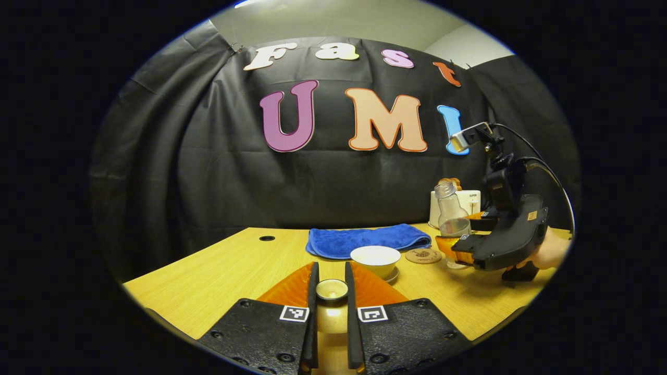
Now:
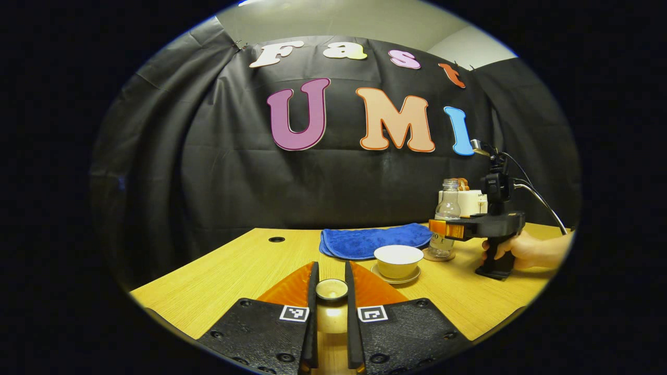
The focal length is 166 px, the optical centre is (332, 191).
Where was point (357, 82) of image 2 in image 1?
[348, 82]
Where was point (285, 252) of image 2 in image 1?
[274, 251]
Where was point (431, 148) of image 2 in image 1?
[423, 147]
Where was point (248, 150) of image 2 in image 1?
[241, 152]
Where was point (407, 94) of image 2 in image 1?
[399, 93]
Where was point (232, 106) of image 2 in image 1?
[226, 109]
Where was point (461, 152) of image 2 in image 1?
[455, 152]
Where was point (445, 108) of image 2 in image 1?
[438, 107]
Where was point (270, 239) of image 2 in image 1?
[260, 238]
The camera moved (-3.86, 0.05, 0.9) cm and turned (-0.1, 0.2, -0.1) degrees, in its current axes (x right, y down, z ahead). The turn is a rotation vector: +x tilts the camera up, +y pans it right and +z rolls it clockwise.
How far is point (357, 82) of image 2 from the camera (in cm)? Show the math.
Match in image 1: (348, 82)
Lens distortion: too large to triangulate
Depth ≈ 56.5 cm
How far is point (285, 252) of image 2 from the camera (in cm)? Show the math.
Match in image 1: (274, 251)
Lens distortion: too large to triangulate
Depth ≈ 36.7 cm
